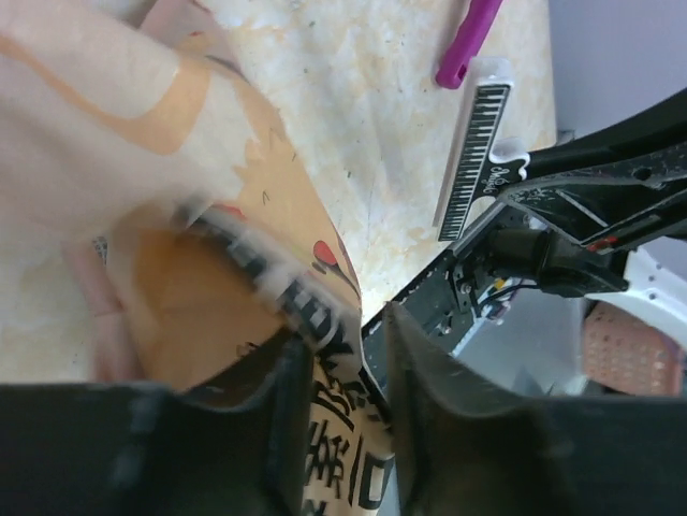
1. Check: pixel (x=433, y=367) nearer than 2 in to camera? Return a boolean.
False
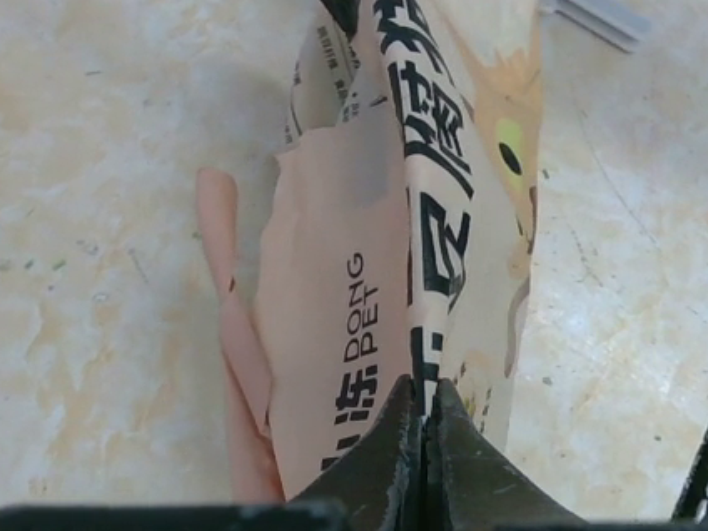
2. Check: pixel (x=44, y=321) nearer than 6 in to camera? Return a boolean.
False
